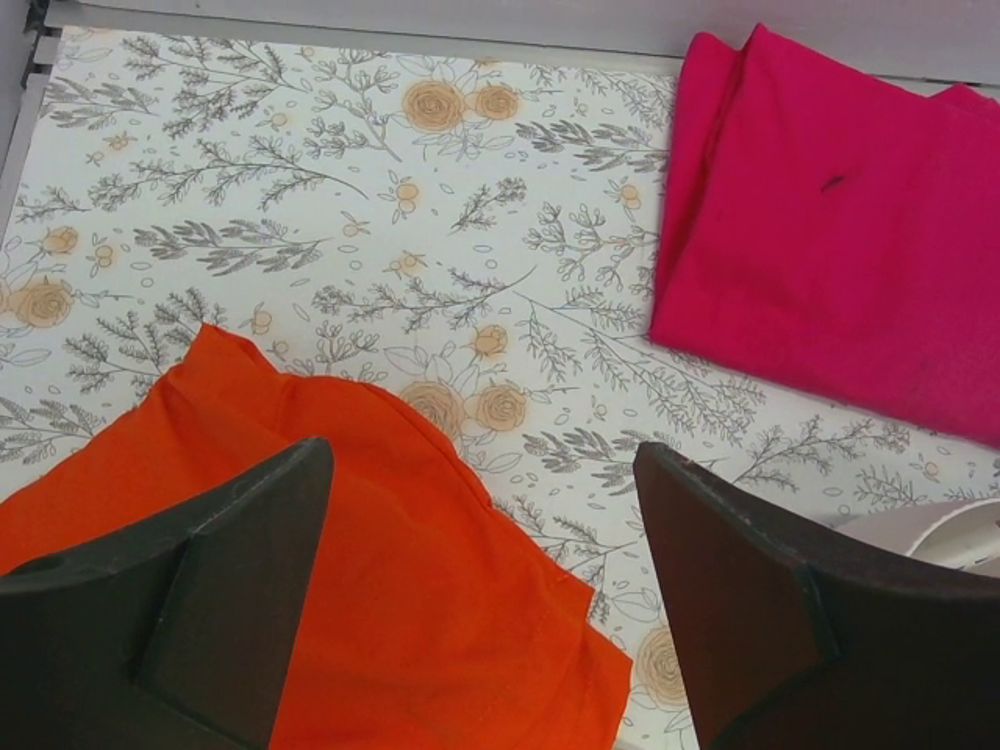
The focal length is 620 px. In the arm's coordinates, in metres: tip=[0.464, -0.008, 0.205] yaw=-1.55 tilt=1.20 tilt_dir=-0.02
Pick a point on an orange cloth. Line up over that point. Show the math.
Orange cloth: pixel (446, 636)
Where the gripper would land: (454, 517)
Error right in the image ≈ -0.003 m
Error up in the image ≈ -0.052 m
Image right, in the arm's axes = (cos(yaw), sin(yaw)) = (cos(-1.55), sin(-1.55)) = (0.021, -1.000)
Image up, in the arm's axes = (-sin(yaw), cos(yaw)) = (1.000, 0.021)
Move = error right × image right + error up × image up = -0.003 × (0.021, -1.000) + (-0.052) × (1.000, 0.021) = (-0.052, 0.002) m
New position = tip + move = (0.464, -0.008) + (-0.052, 0.002) = (0.412, -0.006) m
Distance to move = √((-0.052)² + 0.002²) = 0.052 m
Already lined up (within 0.02 m)? 0.052 ≥ 0.02, so no
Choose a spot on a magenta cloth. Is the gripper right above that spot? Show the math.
Magenta cloth: pixel (828, 266)
Where the gripper would land: (454, 517)
Error right in the image ≈ 0.217 m
Error up in the image ≈ 0.148 m
Image right, in the arm's axes = (cos(yaw), sin(yaw)) = (cos(-1.55), sin(-1.55)) = (0.021, -1.000)
Image up, in the arm's axes = (-sin(yaw), cos(yaw)) = (1.000, 0.021)
Move = error right × image right + error up × image up = 0.217 × (0.021, -1.000) + 0.148 × (1.000, 0.021) = (0.153, -0.214) m
New position = tip + move = (0.464, -0.008) + (0.153, -0.214) = (0.617, -0.222) m
Distance to move = √(0.153² + (-0.214)²) = 0.263 m
Lined up (within 0.02 m)? 0.263 ≥ 0.02, so no
